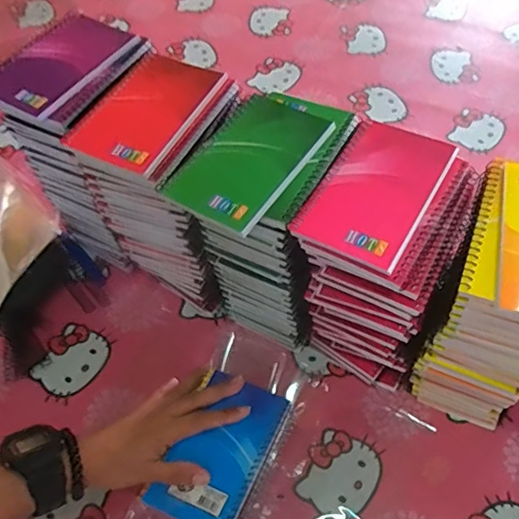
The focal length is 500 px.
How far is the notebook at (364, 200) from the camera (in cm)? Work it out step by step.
Opposite edges: (410, 131), (339, 260)
True span ≈ 11.3 cm
Apparent span = √((410 − 339)² + (260 − 131)²) = 147 px
Distance = focal length × true span / apparent span = 500 × 11.3 / 147 = 38.4 cm
